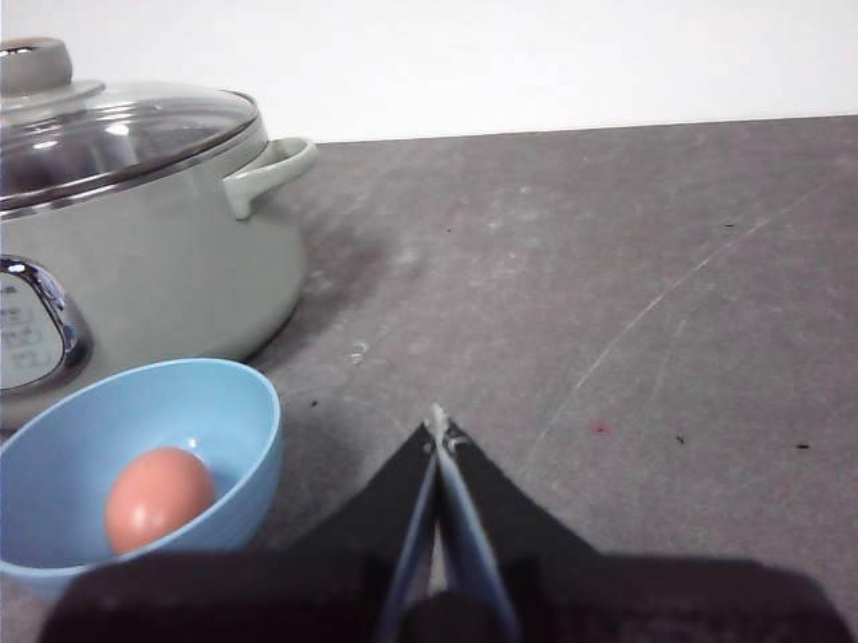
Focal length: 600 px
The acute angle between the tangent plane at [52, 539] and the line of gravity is 32 deg.
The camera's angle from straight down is 58 deg.
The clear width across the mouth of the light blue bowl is 11.4 centimetres.
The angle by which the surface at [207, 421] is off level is 58 deg.
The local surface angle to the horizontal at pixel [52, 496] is 65 deg.
